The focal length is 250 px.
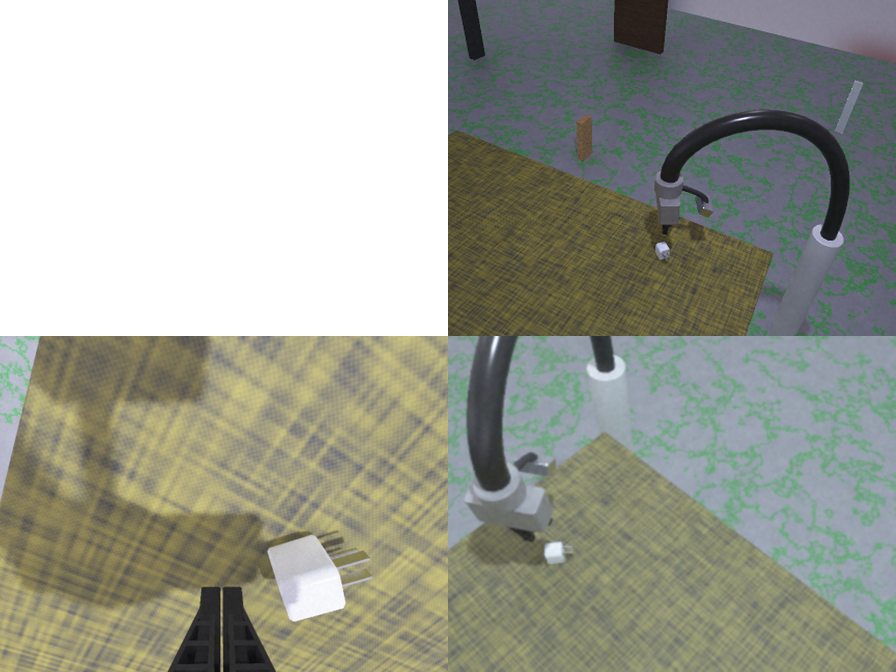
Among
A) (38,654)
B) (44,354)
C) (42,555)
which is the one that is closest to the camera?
(44,354)

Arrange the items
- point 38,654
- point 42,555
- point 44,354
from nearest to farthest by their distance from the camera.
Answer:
1. point 44,354
2. point 42,555
3. point 38,654

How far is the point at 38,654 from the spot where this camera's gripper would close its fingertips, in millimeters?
169

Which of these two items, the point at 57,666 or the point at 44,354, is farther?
the point at 57,666

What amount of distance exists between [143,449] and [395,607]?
0.643 feet

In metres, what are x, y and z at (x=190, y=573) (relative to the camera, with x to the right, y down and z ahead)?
(-0.021, 0.044, 0.159)

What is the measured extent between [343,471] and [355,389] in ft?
0.13

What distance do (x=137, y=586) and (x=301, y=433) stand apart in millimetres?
133

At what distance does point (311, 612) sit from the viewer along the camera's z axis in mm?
127

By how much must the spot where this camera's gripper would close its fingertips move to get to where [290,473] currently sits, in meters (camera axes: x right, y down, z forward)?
(0.036, -0.058, 0.018)

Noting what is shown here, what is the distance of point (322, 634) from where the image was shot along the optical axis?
0.19 m

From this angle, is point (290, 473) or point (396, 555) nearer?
point (290, 473)

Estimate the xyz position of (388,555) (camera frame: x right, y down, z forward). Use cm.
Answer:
(10.3, 3.2, 15.8)

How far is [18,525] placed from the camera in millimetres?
141

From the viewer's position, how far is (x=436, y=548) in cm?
15.7

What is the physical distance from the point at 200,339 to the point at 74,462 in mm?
83

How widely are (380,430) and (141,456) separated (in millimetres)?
119

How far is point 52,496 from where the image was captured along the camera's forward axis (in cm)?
13.4

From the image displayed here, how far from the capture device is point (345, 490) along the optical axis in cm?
13.8

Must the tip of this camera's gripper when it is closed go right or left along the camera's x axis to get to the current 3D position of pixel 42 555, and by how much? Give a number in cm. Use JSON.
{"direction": "left", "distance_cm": 10.6}

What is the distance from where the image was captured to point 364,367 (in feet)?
0.37

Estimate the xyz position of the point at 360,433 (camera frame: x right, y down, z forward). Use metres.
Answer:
(0.067, -0.035, 0.125)

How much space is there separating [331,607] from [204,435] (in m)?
0.11

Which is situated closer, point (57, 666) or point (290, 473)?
point (290, 473)

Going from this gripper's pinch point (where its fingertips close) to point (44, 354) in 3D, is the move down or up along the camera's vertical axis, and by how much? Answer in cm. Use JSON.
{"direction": "up", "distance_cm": 10.5}

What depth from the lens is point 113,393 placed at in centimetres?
11.3

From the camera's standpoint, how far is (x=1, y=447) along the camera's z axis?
3.002 ft
